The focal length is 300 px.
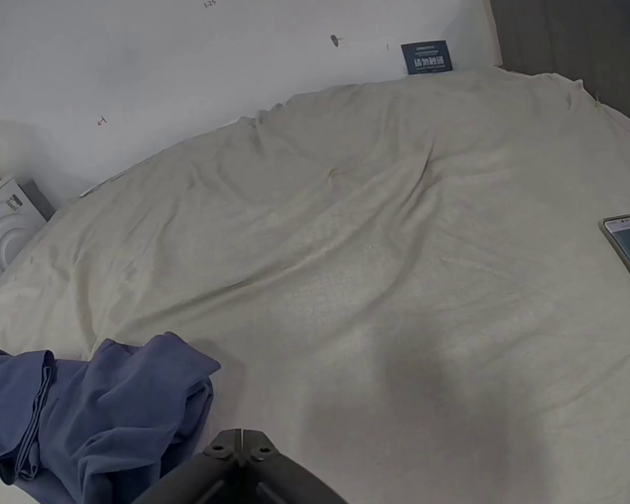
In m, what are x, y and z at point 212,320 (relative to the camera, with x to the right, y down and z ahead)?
(-0.097, 0.065, 0.268)

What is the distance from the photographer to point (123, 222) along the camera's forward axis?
0.537 m

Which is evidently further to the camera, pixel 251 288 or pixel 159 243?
pixel 159 243

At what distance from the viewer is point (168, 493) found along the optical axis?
5.0 centimetres

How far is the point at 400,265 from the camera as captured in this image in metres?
0.265

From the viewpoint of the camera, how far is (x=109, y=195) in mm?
799

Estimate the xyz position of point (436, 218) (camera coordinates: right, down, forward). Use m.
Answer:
(0.126, -0.037, 0.298)

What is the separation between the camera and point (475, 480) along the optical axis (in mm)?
128

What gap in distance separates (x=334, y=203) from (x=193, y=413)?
0.270m

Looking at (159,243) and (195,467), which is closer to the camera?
(195,467)

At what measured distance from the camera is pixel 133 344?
260mm

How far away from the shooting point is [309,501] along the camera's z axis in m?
0.056

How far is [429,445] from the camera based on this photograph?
0.151 m

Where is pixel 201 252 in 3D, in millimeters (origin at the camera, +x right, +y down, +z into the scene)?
(-142, -2, 359)

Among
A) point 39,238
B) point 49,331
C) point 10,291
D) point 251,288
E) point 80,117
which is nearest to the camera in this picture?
point 251,288

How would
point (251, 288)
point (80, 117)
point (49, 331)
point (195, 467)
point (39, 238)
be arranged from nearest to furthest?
point (195, 467) < point (251, 288) < point (49, 331) < point (39, 238) < point (80, 117)

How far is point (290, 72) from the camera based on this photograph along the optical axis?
0.956 metres

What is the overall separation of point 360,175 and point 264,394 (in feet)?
0.970

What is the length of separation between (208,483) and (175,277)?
0.308 meters

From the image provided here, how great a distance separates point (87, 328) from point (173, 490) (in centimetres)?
36.0

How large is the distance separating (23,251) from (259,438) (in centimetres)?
133.0

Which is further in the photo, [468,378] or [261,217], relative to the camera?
[261,217]

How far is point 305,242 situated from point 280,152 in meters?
0.290
